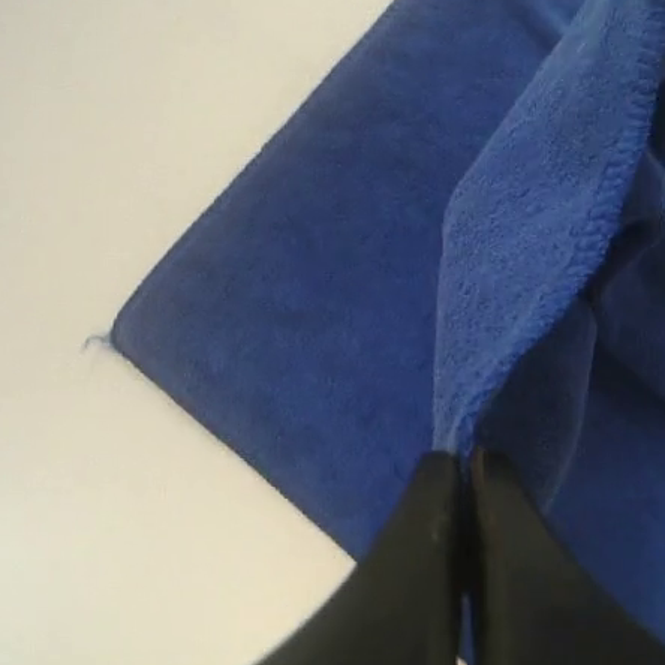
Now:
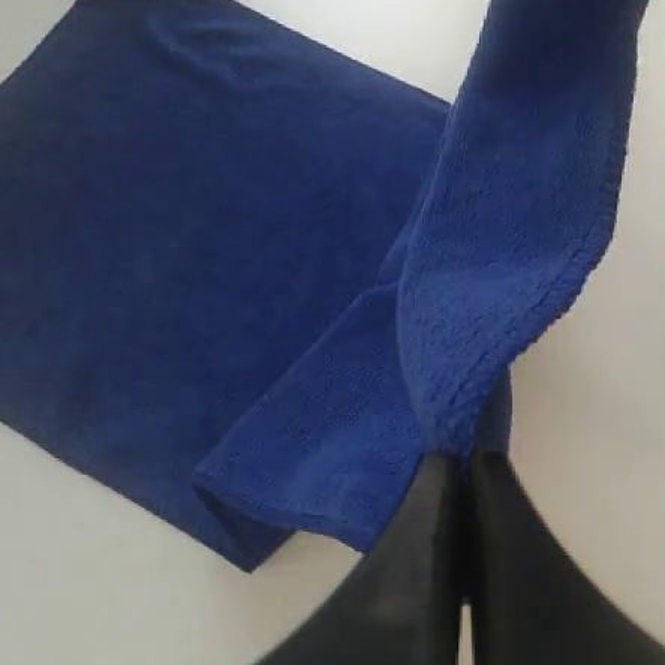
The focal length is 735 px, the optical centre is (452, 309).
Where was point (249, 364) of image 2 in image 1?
[653, 535]
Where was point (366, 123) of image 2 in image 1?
out of view
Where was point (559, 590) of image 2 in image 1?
on the gripper
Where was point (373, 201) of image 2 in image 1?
out of view
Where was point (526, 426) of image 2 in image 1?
out of view
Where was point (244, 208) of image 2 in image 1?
[651, 292]
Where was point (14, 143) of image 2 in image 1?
[347, 155]
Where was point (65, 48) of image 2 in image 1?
[413, 22]
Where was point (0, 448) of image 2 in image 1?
[325, 582]
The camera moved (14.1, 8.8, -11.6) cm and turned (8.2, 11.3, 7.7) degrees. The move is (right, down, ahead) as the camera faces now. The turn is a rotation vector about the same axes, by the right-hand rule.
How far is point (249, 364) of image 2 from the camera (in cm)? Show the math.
In image 1: (653, 535)
Lens distortion: small
Corrected for the turn = (653, 535) rotated by (-8.2, -11.3, -7.7) degrees = (546, 624)
Parallax in x = 546 - 249 = 297 px
Pixels from centre = 546 - 452 = 94 px
Depth = (focal length · move right - pixels from centre · move ahead) / parallax = (735 · 14.1 - 94 · (-11.6)) / 297 = (10363.5 - (-1090.4)) / 297 = 11453.9 / 297 = 38.6 cm
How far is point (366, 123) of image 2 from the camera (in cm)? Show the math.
In image 1: out of view, so can't triangulate
Estimated depth ≈ 44.9 cm
